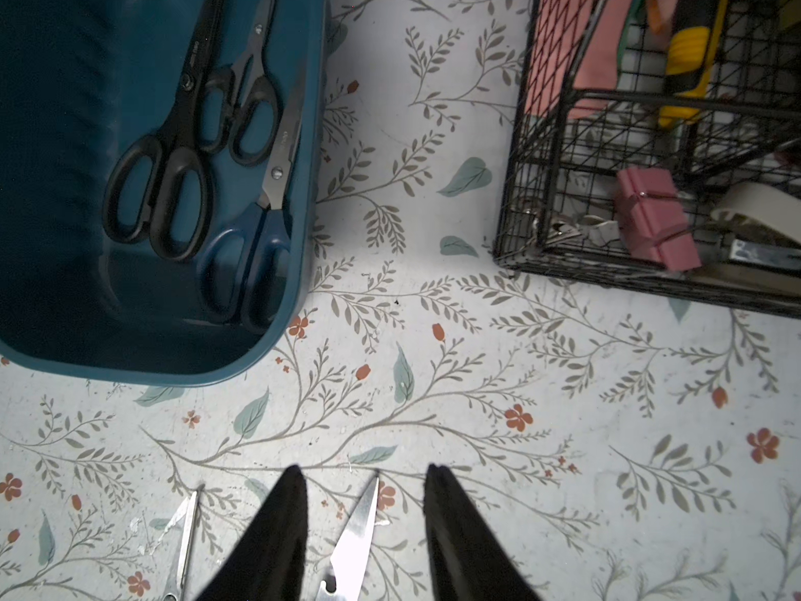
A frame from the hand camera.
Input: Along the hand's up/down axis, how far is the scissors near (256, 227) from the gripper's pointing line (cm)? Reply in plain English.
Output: To bring the jaws onto the scissors near (256, 227) vertically in the wrist view, the gripper should travel 2.5 cm up.
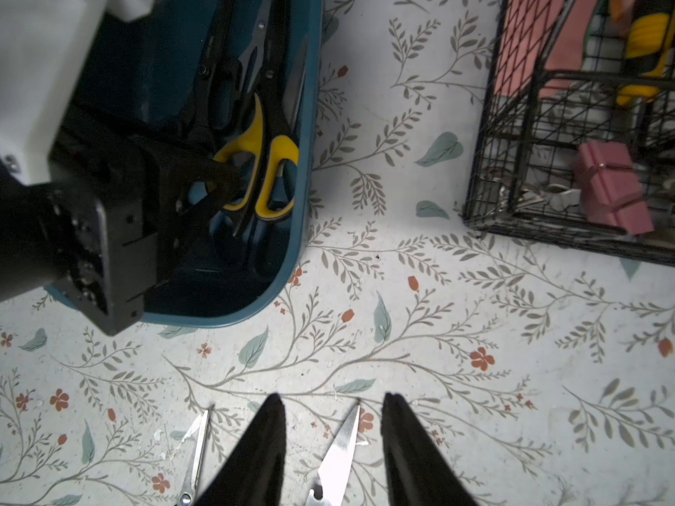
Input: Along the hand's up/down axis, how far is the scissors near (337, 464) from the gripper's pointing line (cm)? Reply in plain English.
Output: To bring the jaws onto the scissors near (337, 464) vertically in the wrist view, the gripper should travel 13.1 cm down.
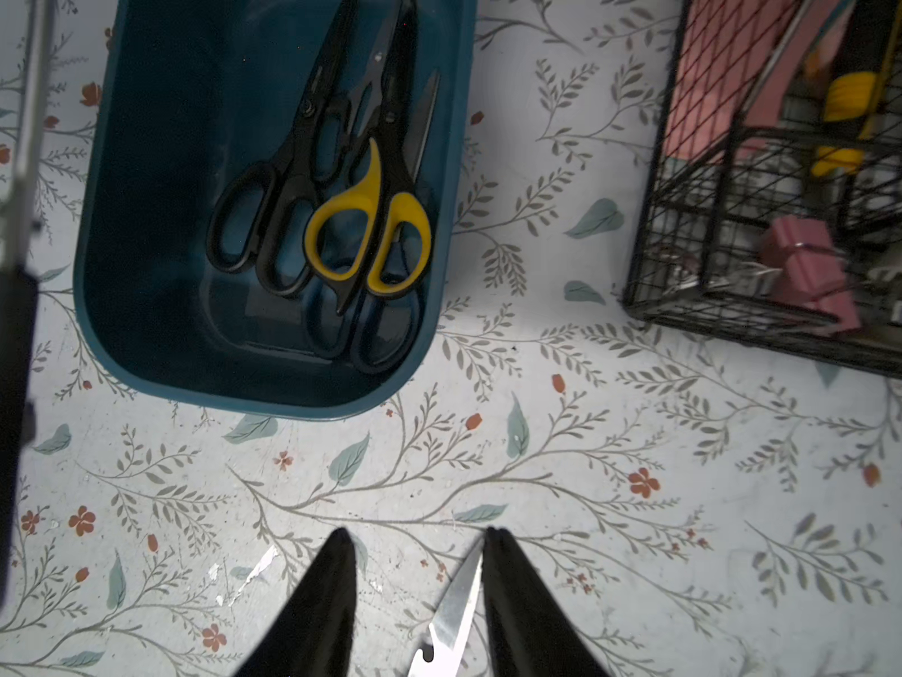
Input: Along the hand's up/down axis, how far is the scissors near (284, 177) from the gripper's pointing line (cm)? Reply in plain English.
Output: To bring the jaws onto the scissors near (284, 177) vertically in the wrist view, the gripper should travel 6.4 cm up.
